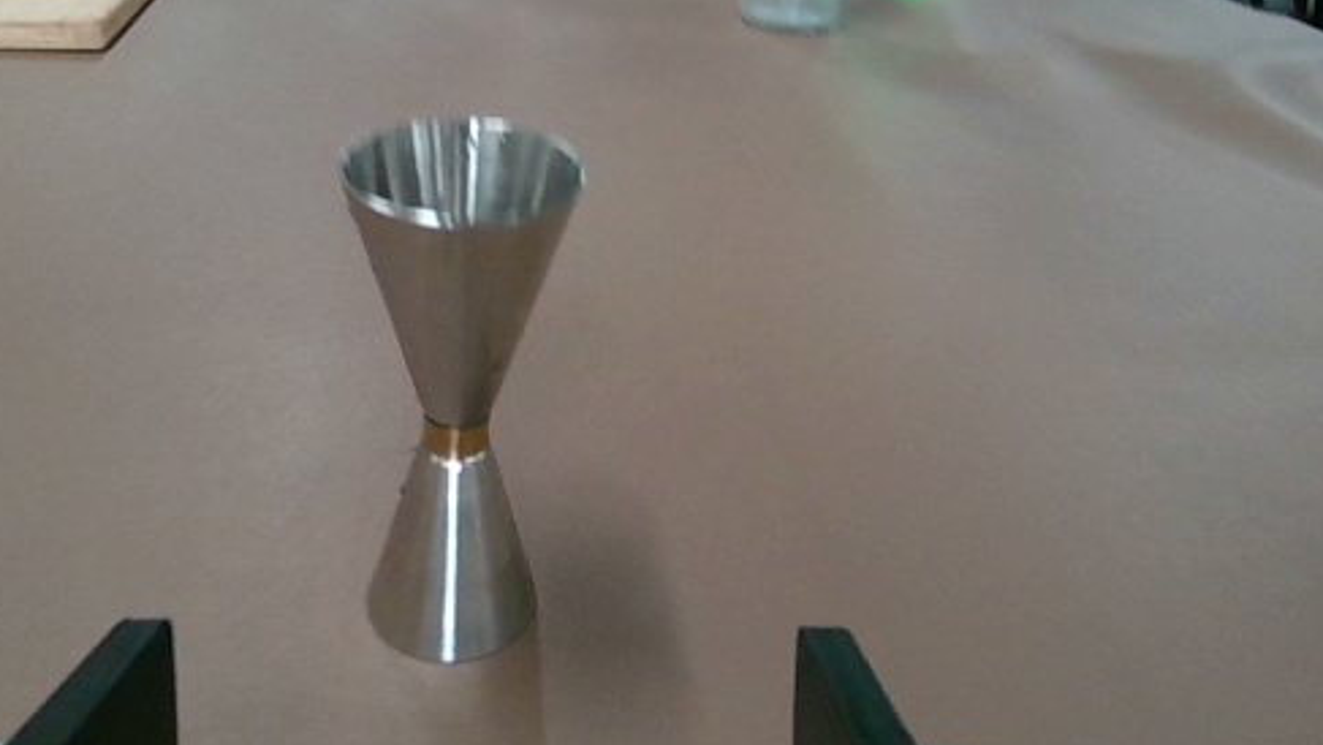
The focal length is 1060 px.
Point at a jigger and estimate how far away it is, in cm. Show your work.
Location: (455, 382)
Endpoints: (458, 119), (489, 656)
Size in the image = √((489 - 458)² + (656 - 119)²) = 538 px
Actual size ≈ 12.4 cm
Depth = focal length · actual size / size in the image = 1060 · 12.4 / 538 = 24.4 cm
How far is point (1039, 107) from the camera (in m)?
0.627
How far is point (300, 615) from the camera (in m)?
0.250
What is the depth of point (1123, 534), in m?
0.294
